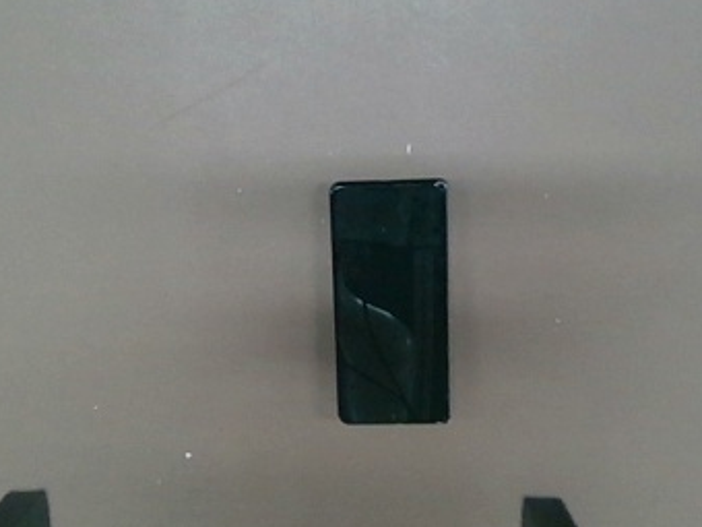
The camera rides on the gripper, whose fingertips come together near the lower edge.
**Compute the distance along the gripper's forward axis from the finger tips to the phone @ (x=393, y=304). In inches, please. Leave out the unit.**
13.2

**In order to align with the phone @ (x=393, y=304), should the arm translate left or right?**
right

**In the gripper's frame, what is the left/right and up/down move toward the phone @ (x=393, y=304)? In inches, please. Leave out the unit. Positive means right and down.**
1.7, 1.2

